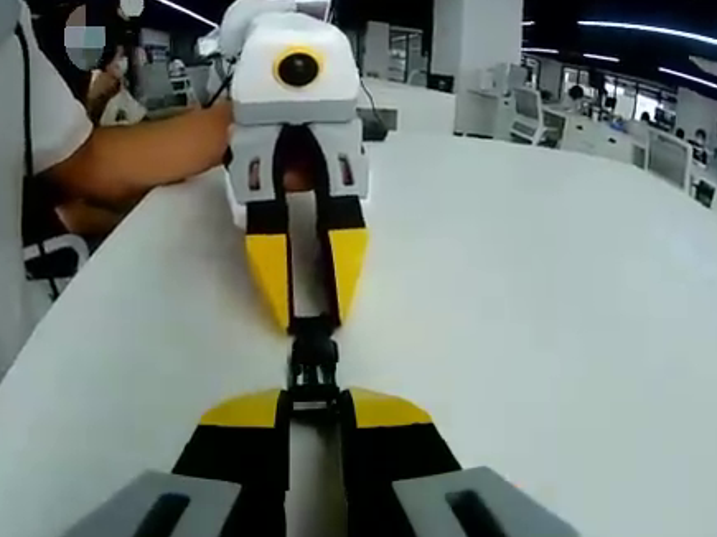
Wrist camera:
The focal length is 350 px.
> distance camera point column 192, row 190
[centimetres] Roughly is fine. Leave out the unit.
32
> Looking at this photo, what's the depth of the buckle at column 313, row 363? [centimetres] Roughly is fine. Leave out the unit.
14
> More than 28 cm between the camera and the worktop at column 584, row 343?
no
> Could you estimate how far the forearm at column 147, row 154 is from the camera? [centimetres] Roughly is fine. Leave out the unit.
30
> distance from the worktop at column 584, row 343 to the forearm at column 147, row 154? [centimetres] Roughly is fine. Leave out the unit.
40
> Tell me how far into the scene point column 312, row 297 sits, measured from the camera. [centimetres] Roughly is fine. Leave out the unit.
19
